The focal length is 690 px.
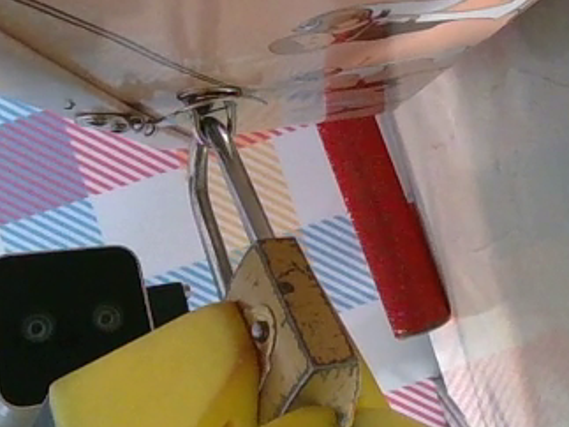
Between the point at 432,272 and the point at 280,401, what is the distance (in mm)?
355

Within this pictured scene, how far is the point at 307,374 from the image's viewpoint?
0.09 m

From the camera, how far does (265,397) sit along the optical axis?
0.10 m

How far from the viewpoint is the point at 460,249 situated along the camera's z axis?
35.2 cm

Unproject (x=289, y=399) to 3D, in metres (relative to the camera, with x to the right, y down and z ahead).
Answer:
(0.001, 0.025, 0.096)

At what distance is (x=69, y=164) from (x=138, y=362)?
0.56 metres

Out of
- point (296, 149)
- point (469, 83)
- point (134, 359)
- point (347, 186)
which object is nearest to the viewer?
point (134, 359)

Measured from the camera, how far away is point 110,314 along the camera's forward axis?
195 mm

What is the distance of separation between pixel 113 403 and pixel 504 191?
0.600 feet

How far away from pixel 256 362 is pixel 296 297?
0.01 meters

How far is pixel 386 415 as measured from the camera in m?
0.09

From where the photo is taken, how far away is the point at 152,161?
2.102 ft

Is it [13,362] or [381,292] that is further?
[381,292]

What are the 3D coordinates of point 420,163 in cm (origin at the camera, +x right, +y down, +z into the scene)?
(7.6, -2.8, 38.3)

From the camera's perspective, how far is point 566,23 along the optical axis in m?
0.16

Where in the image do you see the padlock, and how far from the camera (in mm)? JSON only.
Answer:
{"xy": [298, 318], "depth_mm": 96}

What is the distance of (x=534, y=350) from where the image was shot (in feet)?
0.92

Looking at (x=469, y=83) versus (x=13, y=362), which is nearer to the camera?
(x=13, y=362)

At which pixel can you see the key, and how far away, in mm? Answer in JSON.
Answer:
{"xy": [339, 404], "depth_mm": 95}
